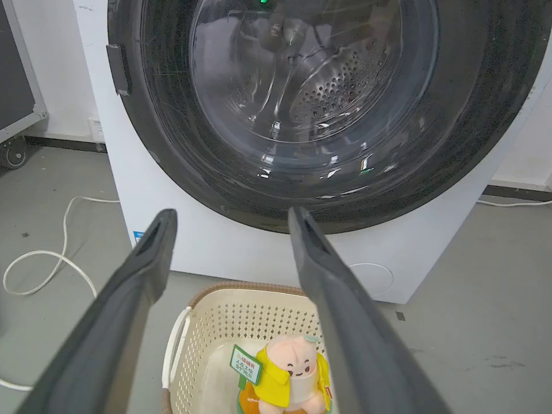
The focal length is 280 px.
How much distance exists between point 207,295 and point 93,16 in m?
0.43

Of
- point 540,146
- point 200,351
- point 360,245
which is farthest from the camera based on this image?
point 540,146

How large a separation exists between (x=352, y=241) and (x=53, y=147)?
4.118ft

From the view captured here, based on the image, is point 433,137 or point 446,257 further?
point 446,257

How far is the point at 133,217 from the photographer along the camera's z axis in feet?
1.73

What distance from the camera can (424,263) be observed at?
1.832 feet

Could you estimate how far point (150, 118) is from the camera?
37.3 cm

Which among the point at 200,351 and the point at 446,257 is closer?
the point at 200,351

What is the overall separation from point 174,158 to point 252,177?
0.12 meters

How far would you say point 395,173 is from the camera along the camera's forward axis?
0.40 m

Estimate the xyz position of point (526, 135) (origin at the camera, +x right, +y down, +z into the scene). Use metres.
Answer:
(0.797, -0.227, 0.957)

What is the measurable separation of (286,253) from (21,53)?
1.12 m

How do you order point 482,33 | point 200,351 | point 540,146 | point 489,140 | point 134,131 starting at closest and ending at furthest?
point 482,33
point 489,140
point 134,131
point 200,351
point 540,146

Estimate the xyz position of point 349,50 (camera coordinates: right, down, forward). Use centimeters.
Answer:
(9.6, -20.6, 37.6)

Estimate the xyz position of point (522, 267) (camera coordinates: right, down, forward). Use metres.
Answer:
(0.664, 0.164, 0.819)

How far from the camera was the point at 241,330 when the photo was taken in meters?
0.52

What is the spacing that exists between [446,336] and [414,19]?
1.983 ft

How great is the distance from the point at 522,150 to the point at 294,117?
0.96 meters

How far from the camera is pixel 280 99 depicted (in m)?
0.42

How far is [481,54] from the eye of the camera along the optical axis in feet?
1.04

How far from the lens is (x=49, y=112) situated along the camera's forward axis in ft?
3.23

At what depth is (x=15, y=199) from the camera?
799 millimetres
